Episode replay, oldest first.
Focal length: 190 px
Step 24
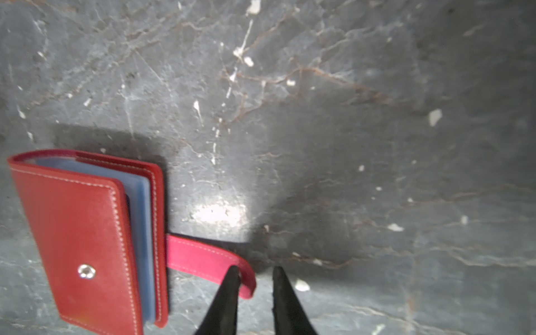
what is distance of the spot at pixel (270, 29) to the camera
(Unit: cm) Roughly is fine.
8cm
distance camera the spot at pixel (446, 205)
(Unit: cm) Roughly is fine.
8cm
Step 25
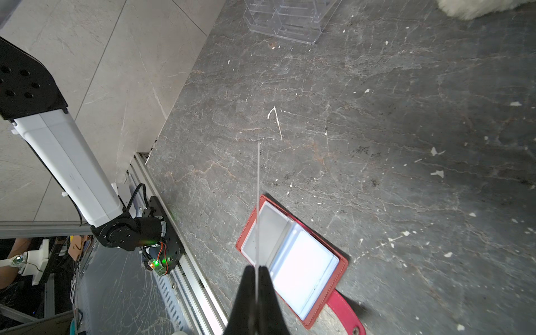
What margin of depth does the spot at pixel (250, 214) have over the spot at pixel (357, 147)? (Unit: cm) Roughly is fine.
8cm
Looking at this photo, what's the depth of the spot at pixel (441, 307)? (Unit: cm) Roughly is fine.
19cm
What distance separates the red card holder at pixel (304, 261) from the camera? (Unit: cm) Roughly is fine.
26cm
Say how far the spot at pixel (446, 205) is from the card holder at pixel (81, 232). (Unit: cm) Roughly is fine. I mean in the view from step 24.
17cm
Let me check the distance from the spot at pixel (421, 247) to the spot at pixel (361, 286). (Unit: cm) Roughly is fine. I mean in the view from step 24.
3cm
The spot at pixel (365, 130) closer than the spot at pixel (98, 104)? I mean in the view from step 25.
Yep
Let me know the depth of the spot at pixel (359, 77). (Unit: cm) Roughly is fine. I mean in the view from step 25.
28cm
